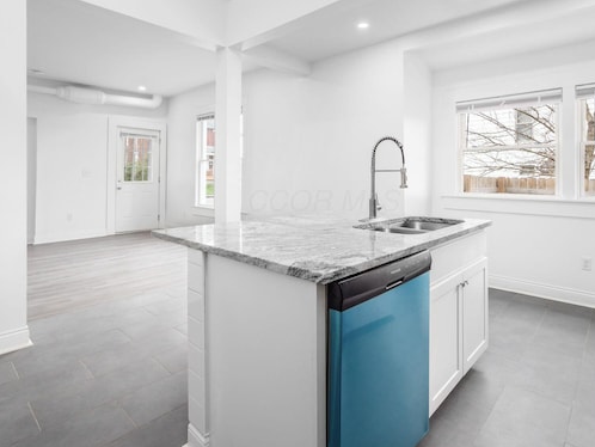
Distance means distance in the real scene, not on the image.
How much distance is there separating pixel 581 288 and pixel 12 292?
4.68m

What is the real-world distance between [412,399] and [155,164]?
744 centimetres

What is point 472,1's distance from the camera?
2.86 meters

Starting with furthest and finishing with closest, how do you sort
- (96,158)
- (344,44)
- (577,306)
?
(96,158), (344,44), (577,306)

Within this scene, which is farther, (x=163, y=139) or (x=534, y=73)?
(x=163, y=139)

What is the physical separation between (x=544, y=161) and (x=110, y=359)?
4224 mm

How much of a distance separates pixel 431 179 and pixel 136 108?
19.6 ft

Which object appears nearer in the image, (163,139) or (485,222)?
(485,222)

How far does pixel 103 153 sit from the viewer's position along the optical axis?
273 inches

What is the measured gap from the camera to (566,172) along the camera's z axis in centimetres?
335

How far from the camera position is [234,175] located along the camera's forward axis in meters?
3.97

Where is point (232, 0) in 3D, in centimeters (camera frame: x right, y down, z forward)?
(-66, -230, 361)

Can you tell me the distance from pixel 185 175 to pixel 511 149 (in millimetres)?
5833

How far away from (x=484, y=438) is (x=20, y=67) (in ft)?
11.5

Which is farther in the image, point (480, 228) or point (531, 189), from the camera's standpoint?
point (531, 189)

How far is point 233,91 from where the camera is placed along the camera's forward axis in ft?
12.5

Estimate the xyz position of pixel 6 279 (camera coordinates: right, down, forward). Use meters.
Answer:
(-1.95, 0.36, 2.62)

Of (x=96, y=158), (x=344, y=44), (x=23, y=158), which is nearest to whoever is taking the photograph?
(x=23, y=158)

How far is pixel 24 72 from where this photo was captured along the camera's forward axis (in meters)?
2.53

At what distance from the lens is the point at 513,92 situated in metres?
3.56

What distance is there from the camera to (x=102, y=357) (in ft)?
8.15

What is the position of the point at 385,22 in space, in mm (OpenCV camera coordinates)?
(870, -1993, 3371)

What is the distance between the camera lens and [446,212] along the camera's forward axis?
13.7 ft
